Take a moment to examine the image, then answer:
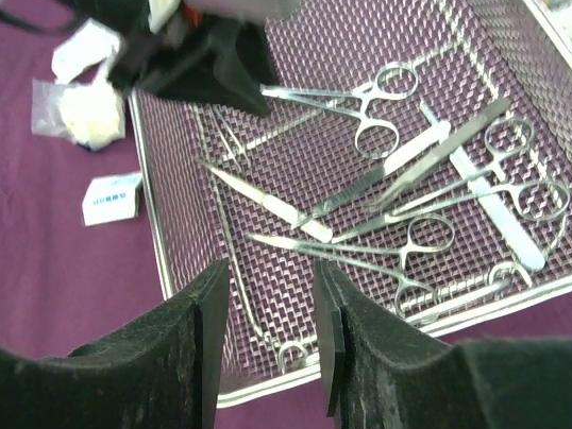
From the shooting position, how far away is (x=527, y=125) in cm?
25.4

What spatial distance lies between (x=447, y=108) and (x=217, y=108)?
0.183 m

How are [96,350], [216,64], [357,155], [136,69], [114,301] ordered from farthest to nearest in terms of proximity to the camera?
[114,301], [357,155], [136,69], [216,64], [96,350]

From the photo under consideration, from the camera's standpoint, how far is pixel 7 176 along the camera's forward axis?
44.4 cm

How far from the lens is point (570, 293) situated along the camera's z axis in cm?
22.9

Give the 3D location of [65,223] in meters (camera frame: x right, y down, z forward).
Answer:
(-0.207, 0.008, 0.393)

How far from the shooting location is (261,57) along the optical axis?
0.261m

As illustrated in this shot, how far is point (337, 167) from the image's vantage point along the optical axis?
298 mm

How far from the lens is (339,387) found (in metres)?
0.081

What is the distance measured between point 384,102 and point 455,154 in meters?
0.066

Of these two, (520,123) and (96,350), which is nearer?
(96,350)

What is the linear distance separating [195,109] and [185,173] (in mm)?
72

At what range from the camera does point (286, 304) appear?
0.287 m

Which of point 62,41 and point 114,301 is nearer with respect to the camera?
point 114,301

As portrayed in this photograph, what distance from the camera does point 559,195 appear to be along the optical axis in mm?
239

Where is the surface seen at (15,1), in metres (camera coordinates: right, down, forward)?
(-0.348, -0.274, 0.536)

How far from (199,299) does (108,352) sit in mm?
33

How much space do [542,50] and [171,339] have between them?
23.8cm

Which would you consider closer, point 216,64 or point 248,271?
point 216,64

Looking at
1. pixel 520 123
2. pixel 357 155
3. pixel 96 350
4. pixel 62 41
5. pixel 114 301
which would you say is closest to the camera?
pixel 96 350

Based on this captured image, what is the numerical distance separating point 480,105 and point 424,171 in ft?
0.191

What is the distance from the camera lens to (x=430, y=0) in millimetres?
304

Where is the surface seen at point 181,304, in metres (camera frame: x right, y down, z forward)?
(-0.025, 0.022, 0.101)
